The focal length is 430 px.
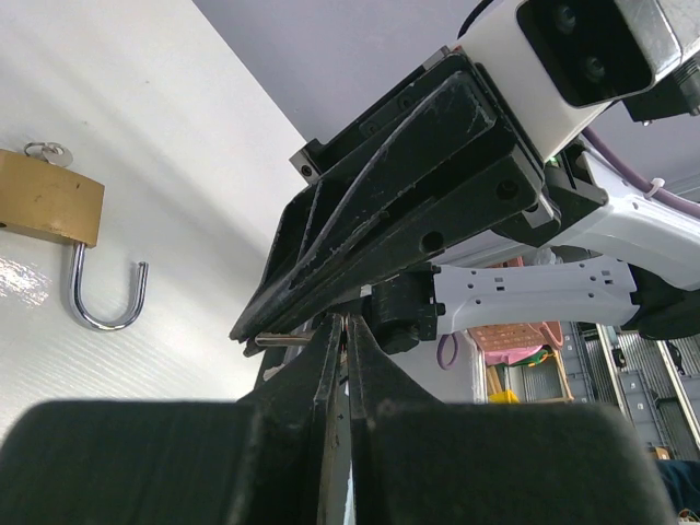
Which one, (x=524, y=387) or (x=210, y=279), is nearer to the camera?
(x=210, y=279)

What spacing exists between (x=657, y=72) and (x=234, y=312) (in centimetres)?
37.5

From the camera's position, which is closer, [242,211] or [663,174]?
[242,211]

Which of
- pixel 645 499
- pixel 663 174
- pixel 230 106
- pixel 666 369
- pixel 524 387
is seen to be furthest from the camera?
pixel 524 387

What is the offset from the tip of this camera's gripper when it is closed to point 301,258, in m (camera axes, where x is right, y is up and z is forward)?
(-0.016, 0.022, 0.020)

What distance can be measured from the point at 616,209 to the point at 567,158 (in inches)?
1.99

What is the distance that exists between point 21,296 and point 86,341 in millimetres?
50

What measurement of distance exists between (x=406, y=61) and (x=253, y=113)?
0.23 meters

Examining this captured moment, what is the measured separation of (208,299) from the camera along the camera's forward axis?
0.40 m

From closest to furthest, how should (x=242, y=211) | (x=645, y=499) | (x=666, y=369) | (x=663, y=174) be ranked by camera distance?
(x=645, y=499), (x=242, y=211), (x=663, y=174), (x=666, y=369)

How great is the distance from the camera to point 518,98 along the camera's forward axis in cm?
15.5

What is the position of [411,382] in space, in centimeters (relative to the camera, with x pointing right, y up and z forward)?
(1.2, -2.4, 8.7)

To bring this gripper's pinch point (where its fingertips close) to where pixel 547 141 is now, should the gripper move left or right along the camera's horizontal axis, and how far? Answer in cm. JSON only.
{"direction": "right", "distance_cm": 7.8}

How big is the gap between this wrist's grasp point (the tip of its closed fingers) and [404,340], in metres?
0.30

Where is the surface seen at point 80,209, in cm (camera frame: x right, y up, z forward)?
(-19.5, 4.2, 30.3)

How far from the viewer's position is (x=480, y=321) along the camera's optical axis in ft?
1.44

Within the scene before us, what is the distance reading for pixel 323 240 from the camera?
0.519ft

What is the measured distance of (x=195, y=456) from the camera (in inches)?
1.24

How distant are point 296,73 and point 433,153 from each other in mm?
542

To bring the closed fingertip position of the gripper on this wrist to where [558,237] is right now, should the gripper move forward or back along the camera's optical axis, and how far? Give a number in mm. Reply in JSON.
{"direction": "forward", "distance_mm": 154}

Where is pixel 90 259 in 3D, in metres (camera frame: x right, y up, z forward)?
(-0.196, 0.006, 0.316)

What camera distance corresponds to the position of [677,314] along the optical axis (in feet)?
1.26

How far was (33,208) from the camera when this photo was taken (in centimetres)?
27.7

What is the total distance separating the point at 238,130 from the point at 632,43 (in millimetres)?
460

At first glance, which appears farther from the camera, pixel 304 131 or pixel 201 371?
pixel 304 131

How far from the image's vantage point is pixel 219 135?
1.573ft

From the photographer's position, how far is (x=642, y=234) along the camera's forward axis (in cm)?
31.5
